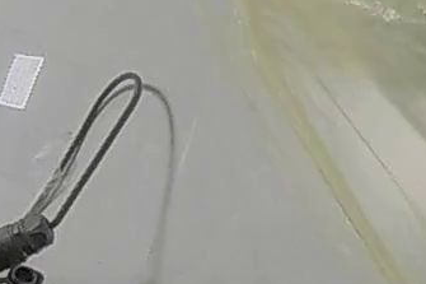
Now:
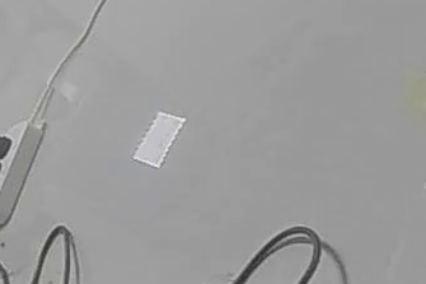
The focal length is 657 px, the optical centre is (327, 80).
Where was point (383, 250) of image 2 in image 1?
[197, 77]
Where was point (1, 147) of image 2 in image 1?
out of view
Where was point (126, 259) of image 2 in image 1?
out of view
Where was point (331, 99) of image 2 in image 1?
out of view
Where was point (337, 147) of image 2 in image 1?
out of view
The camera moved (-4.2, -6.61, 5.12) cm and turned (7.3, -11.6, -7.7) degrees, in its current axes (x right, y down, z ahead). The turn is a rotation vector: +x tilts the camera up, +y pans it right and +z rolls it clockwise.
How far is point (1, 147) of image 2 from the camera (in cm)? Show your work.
Same point in image 1: out of view, so can't triangulate
Estimated depth ≈ 92.5 cm
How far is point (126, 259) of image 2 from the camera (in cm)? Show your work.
Same point in image 1: out of view, so can't triangulate
Estimated depth ≈ 65.5 cm
